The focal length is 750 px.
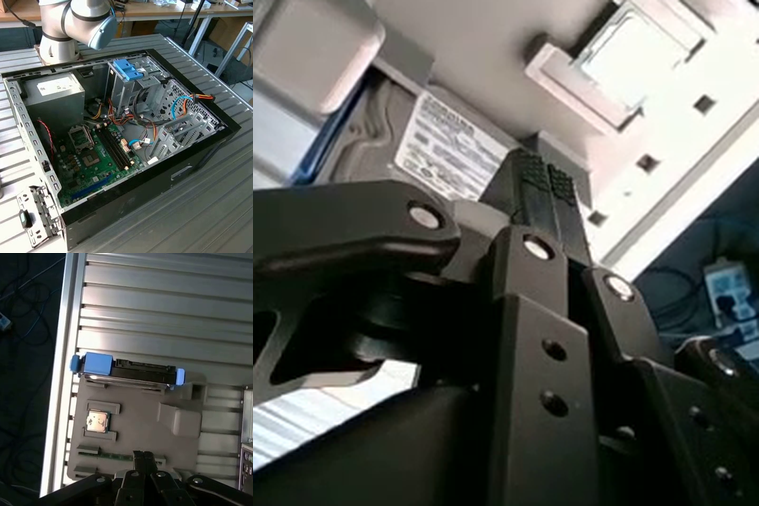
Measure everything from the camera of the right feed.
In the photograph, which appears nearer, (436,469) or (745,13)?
(436,469)

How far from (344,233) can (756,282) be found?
136.1cm

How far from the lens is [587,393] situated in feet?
0.299

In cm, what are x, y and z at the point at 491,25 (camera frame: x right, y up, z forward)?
(-0.6, 10.2, 33.4)

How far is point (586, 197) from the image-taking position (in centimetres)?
34.9

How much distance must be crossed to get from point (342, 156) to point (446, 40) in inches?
4.37

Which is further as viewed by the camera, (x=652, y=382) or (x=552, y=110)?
(x=552, y=110)

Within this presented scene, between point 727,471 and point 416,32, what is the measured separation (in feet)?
0.942

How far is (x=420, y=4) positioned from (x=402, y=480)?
29.0cm

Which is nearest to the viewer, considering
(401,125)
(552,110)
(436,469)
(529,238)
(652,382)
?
(436,469)

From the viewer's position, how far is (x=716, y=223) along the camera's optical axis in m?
1.318

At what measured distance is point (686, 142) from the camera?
37.2 centimetres

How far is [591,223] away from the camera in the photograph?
400 millimetres

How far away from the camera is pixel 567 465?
3.06 inches

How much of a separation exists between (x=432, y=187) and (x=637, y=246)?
0.165m

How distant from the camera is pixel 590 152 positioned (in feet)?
1.206

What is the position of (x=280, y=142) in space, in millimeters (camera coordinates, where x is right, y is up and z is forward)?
(-115, 56, 377)

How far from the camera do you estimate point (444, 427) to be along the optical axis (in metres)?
0.083

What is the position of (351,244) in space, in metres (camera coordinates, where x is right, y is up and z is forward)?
(-0.020, 0.001, 0.098)

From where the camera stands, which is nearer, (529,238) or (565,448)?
(565,448)

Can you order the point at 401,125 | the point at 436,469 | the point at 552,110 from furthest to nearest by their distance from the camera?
the point at 552,110 → the point at 401,125 → the point at 436,469

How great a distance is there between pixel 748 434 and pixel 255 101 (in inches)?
12.59

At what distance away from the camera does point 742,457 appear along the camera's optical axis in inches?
3.54
